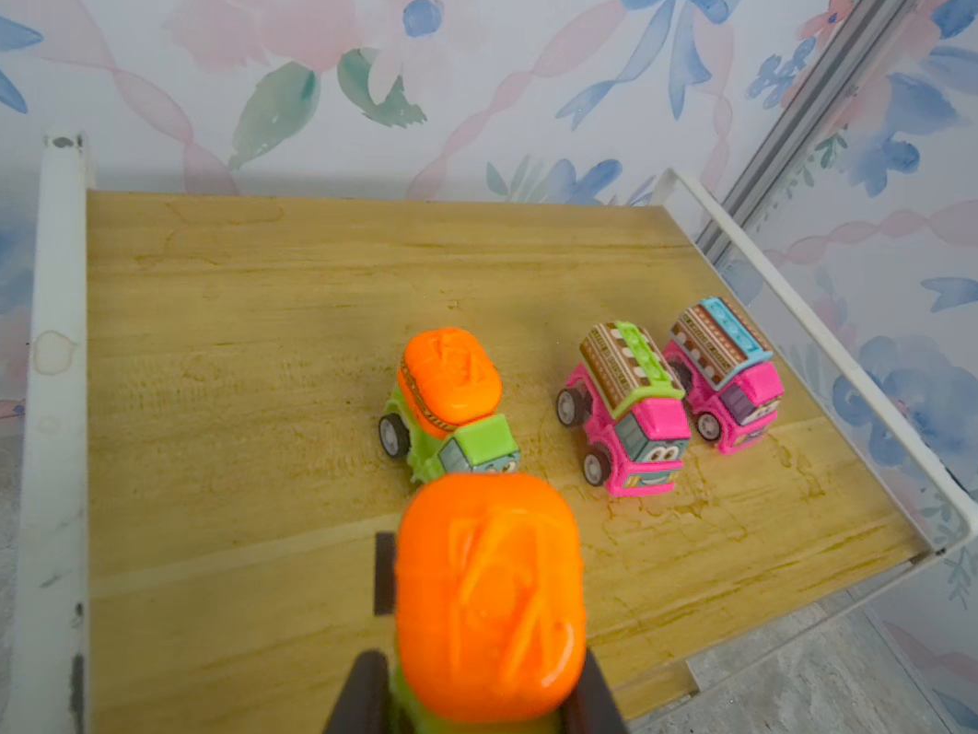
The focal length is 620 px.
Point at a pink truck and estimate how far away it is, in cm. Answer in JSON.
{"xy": [718, 351], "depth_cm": 23.2}
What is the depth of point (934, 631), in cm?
66.3
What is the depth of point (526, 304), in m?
0.26
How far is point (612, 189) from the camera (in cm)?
68.1
